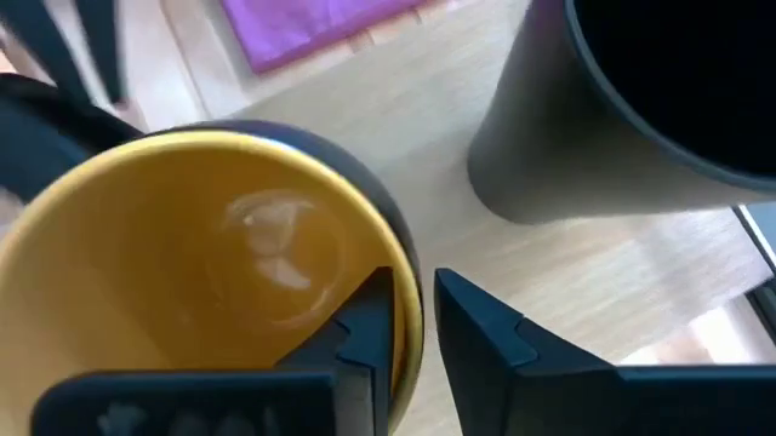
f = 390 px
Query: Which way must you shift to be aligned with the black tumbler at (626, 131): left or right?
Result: right
